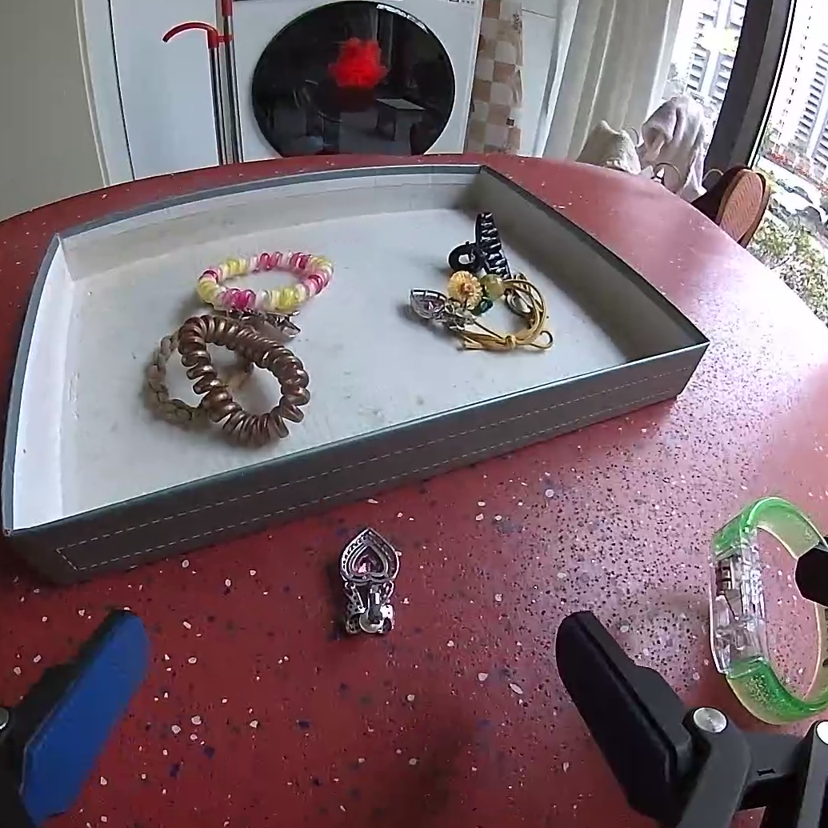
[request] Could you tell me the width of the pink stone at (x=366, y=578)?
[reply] 1.7cm.
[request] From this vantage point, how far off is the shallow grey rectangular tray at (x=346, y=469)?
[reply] 15.0cm.
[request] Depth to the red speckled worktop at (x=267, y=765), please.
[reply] 11.9cm.
